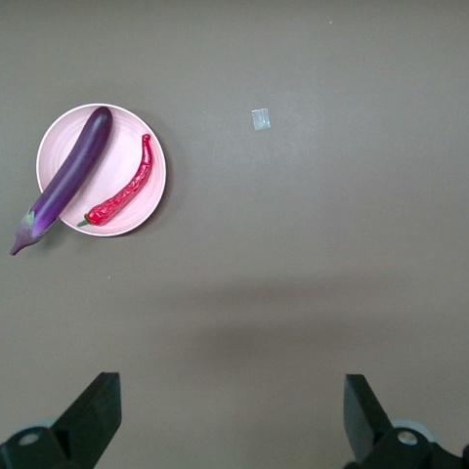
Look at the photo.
Tell me the actual length of the purple eggplant. (in cm) Number only.
24.0

